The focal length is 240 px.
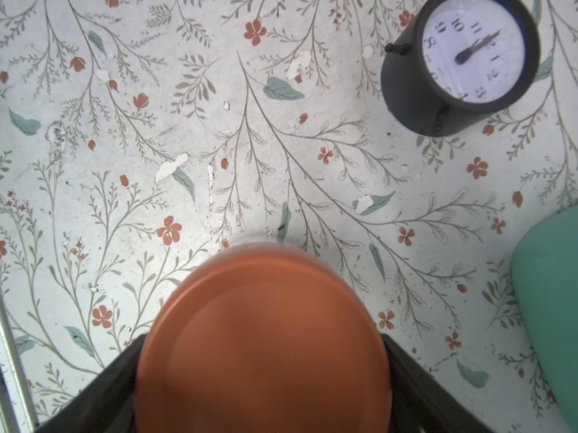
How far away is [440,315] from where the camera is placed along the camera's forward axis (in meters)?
0.205

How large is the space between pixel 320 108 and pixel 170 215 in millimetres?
143

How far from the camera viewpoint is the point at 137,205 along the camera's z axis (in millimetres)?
176

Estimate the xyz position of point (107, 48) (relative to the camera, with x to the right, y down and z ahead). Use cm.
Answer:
(-14.6, -12.6, 17.7)

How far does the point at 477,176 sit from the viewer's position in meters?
0.214

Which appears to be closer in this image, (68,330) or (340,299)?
(340,299)

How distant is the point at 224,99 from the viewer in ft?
0.617

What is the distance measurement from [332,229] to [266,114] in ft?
0.330

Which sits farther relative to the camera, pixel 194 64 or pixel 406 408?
pixel 194 64

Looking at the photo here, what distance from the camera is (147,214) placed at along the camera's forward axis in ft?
0.579

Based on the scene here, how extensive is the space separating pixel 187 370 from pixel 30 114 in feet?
0.756

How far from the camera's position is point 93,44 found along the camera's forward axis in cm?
17.5

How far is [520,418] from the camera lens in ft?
0.689

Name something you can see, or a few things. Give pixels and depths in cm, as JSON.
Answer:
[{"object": "black alarm clock", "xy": [460, 68], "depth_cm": 18.3}, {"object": "brown-orange-lidded jar", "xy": [262, 337], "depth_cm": 7.0}]

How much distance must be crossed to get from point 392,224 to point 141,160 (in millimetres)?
204

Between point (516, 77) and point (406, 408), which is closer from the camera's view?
point (406, 408)

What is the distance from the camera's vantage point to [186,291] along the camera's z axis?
0.219 ft

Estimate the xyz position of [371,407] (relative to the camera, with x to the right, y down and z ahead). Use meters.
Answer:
(0.024, 0.053, 0.076)
